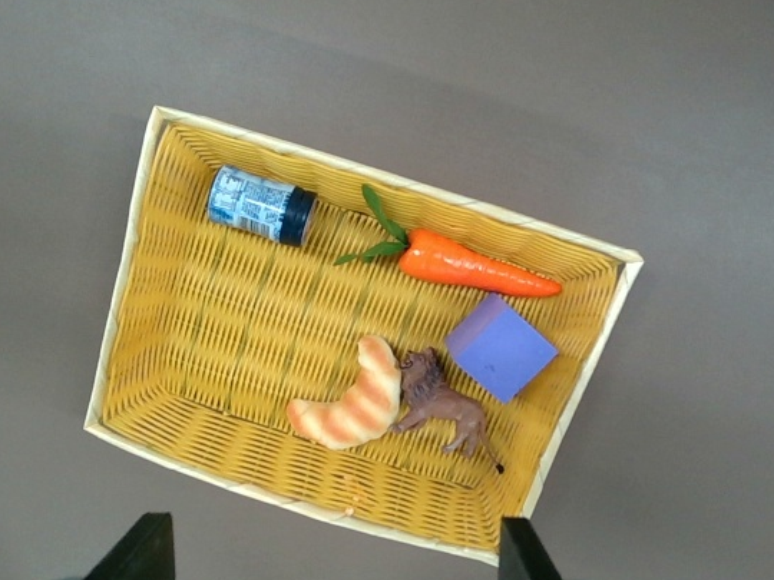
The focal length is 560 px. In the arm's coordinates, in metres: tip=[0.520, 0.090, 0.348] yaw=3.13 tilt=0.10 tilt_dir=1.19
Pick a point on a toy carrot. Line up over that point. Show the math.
Toy carrot: at (430, 257)
Going straight down, the gripper lands at: (376, 314)
Offset right in the image ≈ 0.045 m
Offset up in the image ≈ 0.055 m
Image right, in the arm's axes = (cos(yaw), sin(yaw)) = (cos(3.13), sin(3.13)) = (-1.000, 0.012)
Image up, in the arm's axes = (-sin(yaw), cos(yaw)) = (-0.012, -1.000)
Move = offset right × image right + offset up × image up = 0.045 × (-1.000, 0.012) + 0.055 × (-0.012, -1.000) = (-0.046, -0.054) m
Goal = tip + move = (0.520, 0.090) + (-0.046, -0.054) = (0.474, 0.036) m
Distance to move = √((-0.046)² + (-0.054)²) = 0.071 m
Lined up before moving (within 0.02 m)? 0.071 ≥ 0.02, so no
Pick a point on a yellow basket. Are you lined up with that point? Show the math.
Yellow basket: at (234, 324)
Going straight down, the gripper lands at: (376, 314)
Offset right in the image ≈ -0.131 m
Offset up in the image ≈ -0.009 m
Image right, in the arm's axes = (cos(yaw), sin(yaw)) = (cos(3.13), sin(3.13)) = (-1.000, 0.012)
Image up, in the arm's axes = (-sin(yaw), cos(yaw)) = (-0.012, -1.000)
Move = offset right × image right + offset up × image up = -0.131 × (-1.000, 0.012) + (-0.009) × (-0.012, -1.000) = (0.131, 0.007) m
Goal = tip + move = (0.520, 0.090) + (0.131, 0.007) = (0.651, 0.097) m
Distance to move = √(0.131² + 0.007²) = 0.131 m
Lined up (within 0.02 m)? 0.131 ≥ 0.02, so no
